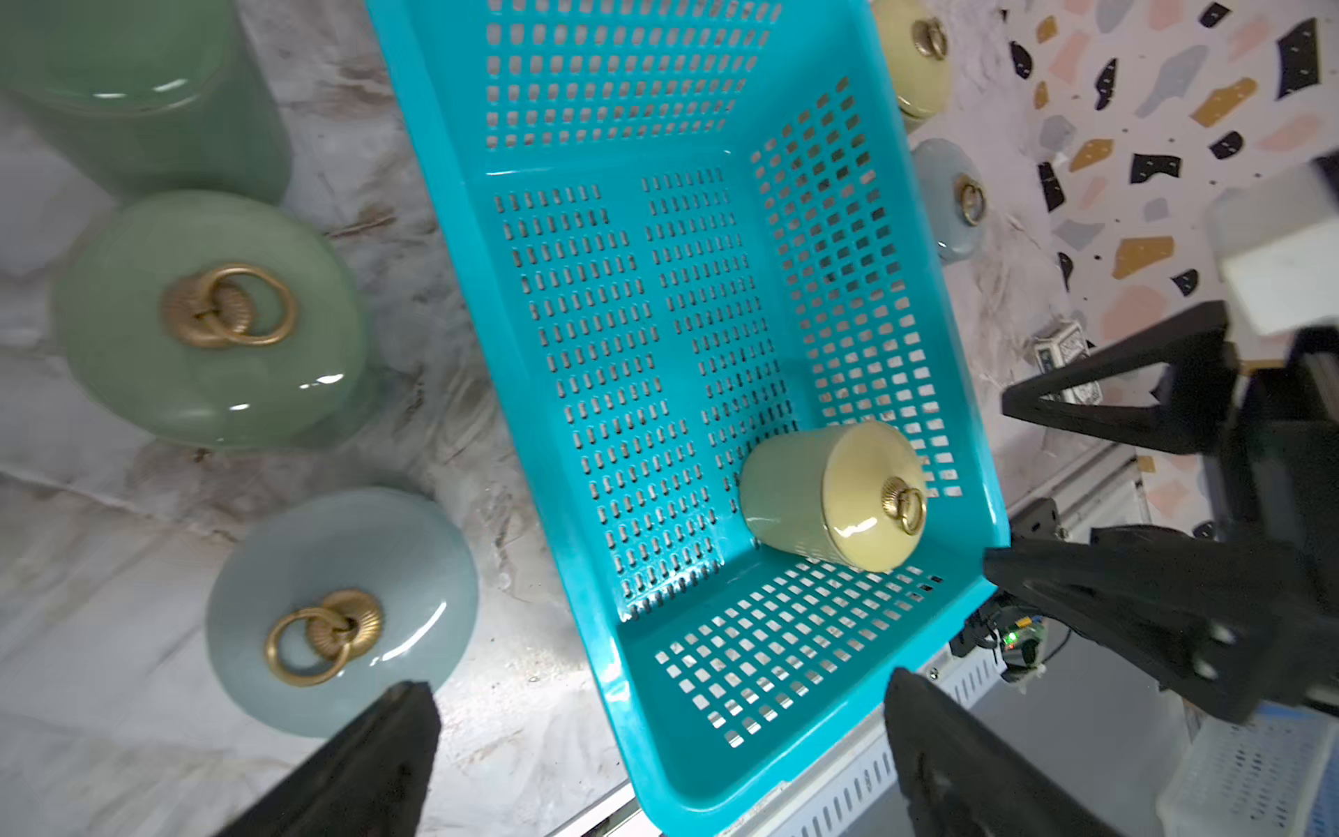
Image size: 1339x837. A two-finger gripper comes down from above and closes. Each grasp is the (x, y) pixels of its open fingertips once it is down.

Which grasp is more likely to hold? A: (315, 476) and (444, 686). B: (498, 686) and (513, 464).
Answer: A

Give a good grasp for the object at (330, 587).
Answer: [[238, 532], [473, 649]]

